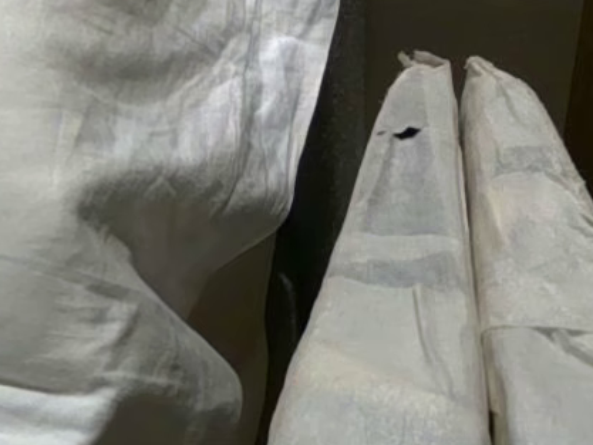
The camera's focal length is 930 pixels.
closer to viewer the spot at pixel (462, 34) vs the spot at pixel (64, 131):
spot at pixel (64, 131)
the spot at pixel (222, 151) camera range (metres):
0.37
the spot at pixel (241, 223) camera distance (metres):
0.39
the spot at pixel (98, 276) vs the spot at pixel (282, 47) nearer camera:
spot at pixel (98, 276)
